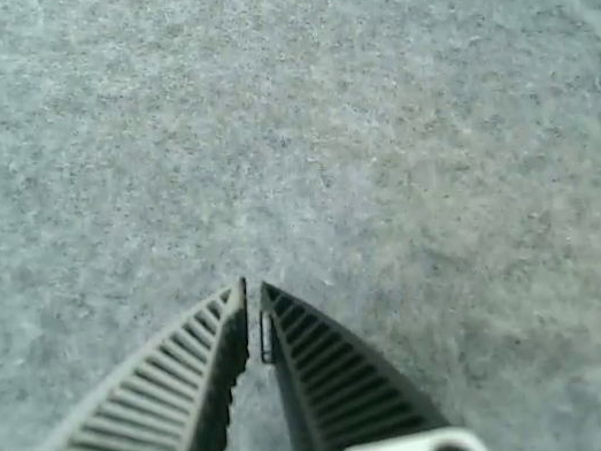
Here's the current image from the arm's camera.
[request] Depth to pixel x=545, y=50, please.
A) 26.8 centimeters B) 12.6 centimeters
[reply] A
[request] Depth to pixel x=424, y=169, please.
A) 10.5 centimeters B) 21.9 centimeters
[reply] B
[request] Depth to pixel x=247, y=232, please.
A) 19.4 centimeters B) 4.6 centimeters C) 9.4 centimeters
[reply] A
[request] Depth to pixel x=403, y=160, please.
A) 22.0 centimeters B) 45.4 centimeters
[reply] A
[request] Depth to pixel x=356, y=381, please.
A) 20.6 centimeters B) 9.5 centimeters C) 4.4 centimeters
[reply] B
